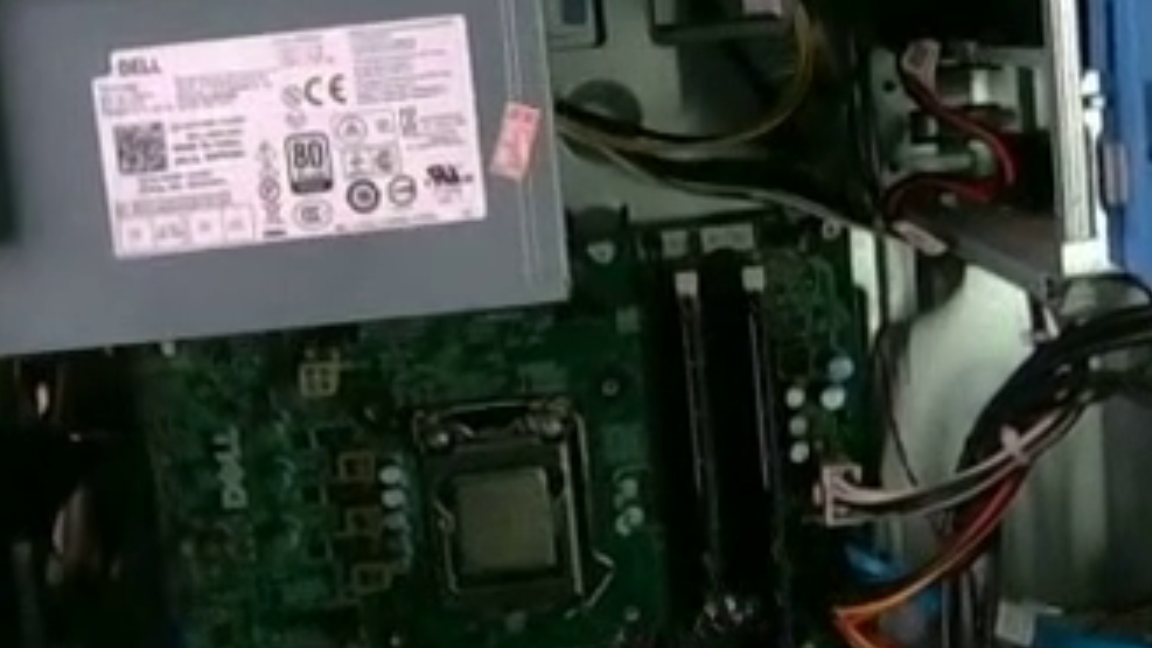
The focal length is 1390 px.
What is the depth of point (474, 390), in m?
0.438
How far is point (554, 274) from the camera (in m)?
0.293
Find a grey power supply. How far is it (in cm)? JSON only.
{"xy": [267, 134], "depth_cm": 28.7}
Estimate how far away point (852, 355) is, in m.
0.442
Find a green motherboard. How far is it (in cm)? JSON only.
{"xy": [407, 502], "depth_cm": 43.9}
